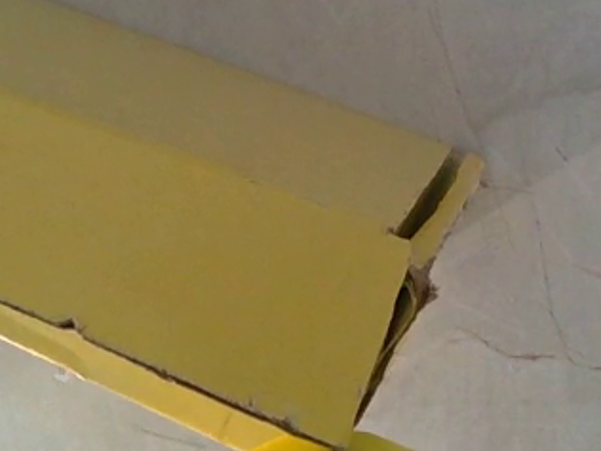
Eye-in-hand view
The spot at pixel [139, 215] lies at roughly 0.105 metres from the camera.
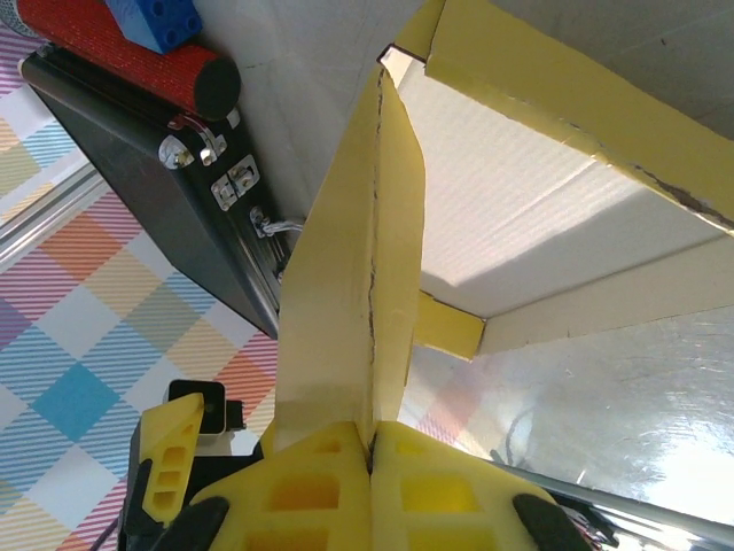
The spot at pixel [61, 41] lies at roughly 0.320 metres from the camera.
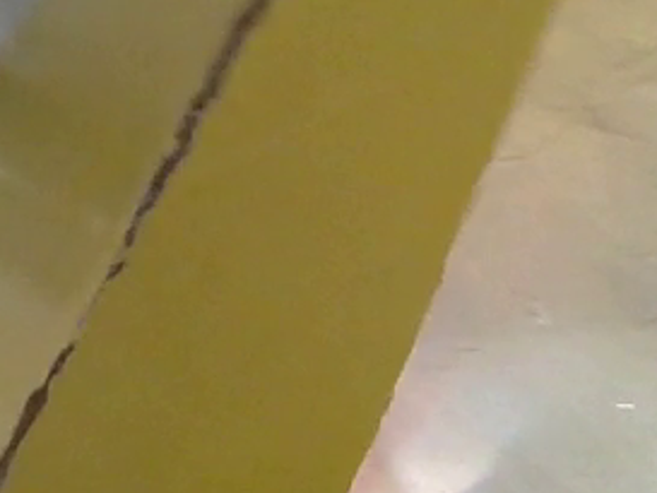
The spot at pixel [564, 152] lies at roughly 0.202 metres from the camera.
